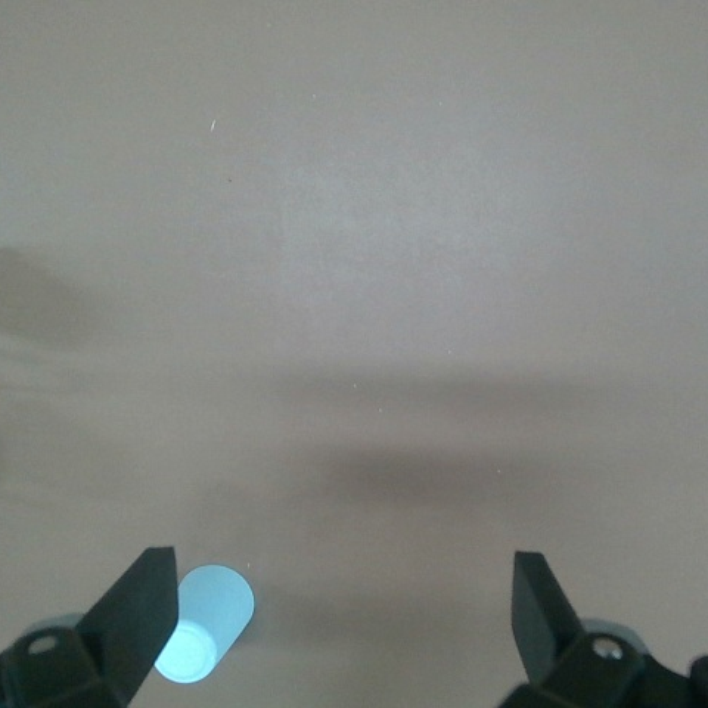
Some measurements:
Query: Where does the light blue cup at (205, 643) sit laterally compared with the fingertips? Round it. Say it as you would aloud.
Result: Left fourteen centimetres.
